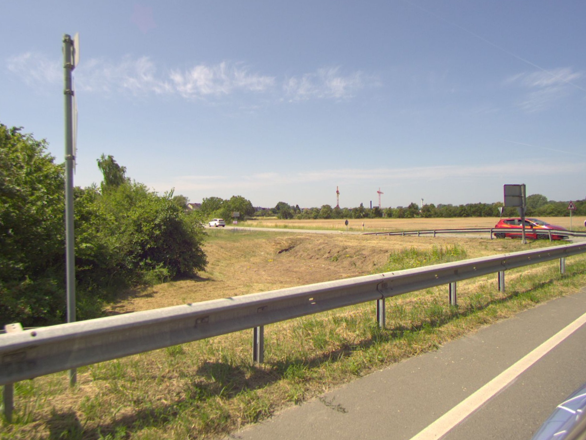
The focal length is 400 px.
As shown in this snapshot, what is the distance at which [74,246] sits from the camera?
10.5m

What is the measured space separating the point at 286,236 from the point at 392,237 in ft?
35.8

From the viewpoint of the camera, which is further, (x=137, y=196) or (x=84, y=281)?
(x=137, y=196)

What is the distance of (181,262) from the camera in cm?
1479

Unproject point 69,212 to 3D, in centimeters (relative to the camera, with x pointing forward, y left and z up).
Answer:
(890, 528, 17)

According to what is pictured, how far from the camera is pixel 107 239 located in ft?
43.7

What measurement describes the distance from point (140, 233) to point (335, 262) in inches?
674

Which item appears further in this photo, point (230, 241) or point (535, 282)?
point (230, 241)

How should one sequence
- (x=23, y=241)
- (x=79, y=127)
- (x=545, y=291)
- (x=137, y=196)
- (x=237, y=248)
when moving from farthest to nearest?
(x=237, y=248) → (x=137, y=196) → (x=23, y=241) → (x=545, y=291) → (x=79, y=127)

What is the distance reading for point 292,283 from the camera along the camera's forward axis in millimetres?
22640

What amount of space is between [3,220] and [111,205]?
7113mm

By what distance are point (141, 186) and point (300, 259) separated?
17.1 meters

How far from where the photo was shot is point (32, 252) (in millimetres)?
8627

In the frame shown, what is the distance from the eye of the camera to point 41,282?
836 cm

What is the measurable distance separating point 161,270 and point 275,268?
1514cm

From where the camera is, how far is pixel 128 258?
13720mm

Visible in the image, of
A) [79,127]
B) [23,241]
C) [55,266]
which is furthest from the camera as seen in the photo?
[55,266]

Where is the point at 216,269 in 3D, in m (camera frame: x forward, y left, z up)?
(26.31, 5.12, -3.24)

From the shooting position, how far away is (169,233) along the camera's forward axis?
15009mm

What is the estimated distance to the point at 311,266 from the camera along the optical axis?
28.3 metres

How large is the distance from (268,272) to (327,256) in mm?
5301

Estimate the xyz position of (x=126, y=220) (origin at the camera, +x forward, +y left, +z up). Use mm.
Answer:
(14528, 6347, -31)
